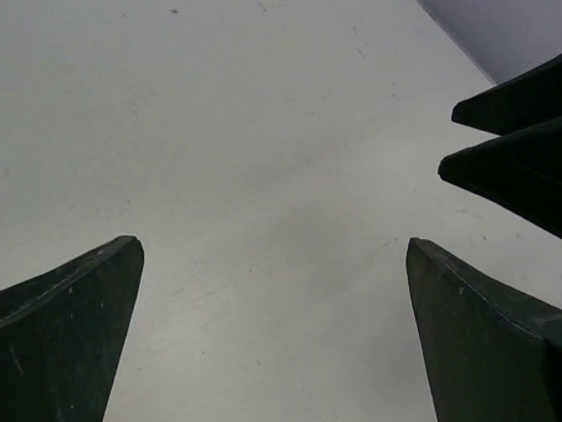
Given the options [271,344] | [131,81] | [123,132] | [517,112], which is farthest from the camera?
[131,81]

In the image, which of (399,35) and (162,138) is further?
(399,35)

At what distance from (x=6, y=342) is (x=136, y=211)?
0.309 meters

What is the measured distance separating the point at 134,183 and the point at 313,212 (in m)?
0.159

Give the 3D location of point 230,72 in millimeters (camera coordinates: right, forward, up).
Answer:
(-52, 498, 142)

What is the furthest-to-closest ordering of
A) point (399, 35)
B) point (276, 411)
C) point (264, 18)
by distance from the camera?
1. point (399, 35)
2. point (264, 18)
3. point (276, 411)

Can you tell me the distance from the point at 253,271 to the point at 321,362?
0.088 m

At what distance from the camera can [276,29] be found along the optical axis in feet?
1.834

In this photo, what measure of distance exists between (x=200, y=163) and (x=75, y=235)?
12.3cm

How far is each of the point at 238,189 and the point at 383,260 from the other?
149 mm

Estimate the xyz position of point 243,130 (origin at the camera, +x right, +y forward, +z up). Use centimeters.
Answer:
(-3.6, 46.6, 7.7)

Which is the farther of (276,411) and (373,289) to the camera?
(373,289)

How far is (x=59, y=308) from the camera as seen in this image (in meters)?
0.102

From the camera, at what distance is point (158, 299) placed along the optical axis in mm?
358

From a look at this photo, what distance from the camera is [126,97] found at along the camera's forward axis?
1.423ft

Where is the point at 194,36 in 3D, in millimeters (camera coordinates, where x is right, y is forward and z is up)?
(-90, 503, 181)

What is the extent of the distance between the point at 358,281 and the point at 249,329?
0.112 m

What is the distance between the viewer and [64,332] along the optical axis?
104 mm

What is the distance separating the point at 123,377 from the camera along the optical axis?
1.062 ft

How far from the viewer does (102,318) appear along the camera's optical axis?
125 mm

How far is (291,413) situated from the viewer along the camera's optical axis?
352 mm

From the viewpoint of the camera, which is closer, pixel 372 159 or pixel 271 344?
pixel 271 344

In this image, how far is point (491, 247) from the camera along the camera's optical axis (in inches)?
20.21
